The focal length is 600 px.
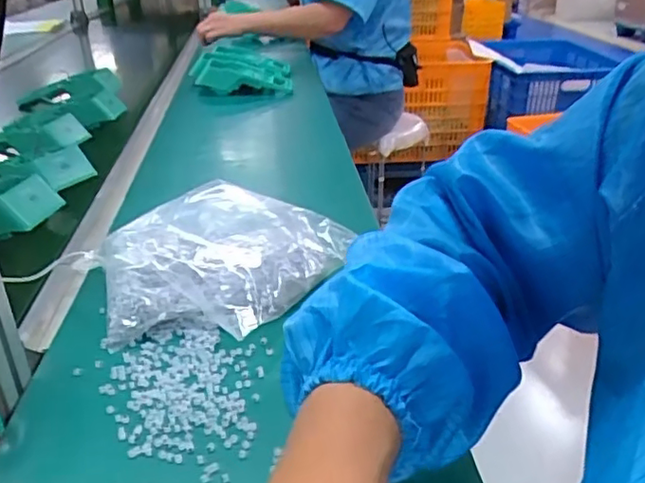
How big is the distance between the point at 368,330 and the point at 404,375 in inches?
0.99

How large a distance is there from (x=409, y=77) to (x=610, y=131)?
1632mm

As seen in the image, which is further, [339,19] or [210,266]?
[339,19]

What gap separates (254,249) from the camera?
53.5 centimetres

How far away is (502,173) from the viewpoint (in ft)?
1.03

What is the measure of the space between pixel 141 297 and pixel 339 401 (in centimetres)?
29.4

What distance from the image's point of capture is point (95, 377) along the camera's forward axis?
448mm

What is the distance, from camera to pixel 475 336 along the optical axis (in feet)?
0.96

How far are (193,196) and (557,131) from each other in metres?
0.39

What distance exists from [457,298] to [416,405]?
5.4 cm

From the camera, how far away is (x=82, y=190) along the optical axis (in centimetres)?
74.6

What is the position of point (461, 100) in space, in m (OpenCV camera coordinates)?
(0.553, -0.561, 2.403)

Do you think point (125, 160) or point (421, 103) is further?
point (421, 103)

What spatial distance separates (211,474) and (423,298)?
18.5cm

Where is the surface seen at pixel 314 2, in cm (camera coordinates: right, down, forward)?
(-2.1, -62.6, 157.7)

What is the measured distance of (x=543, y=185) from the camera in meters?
0.30

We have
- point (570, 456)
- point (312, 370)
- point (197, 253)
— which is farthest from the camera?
point (570, 456)

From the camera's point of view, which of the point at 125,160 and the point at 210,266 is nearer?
the point at 210,266

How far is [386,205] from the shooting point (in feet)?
7.16

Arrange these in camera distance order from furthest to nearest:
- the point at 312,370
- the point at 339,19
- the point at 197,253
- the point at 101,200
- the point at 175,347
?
the point at 339,19 → the point at 101,200 → the point at 197,253 → the point at 175,347 → the point at 312,370

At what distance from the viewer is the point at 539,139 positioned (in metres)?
0.30

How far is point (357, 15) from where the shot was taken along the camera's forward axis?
155.1 cm

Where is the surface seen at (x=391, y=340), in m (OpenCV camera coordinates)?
(0.030, 0.043, 0.261)
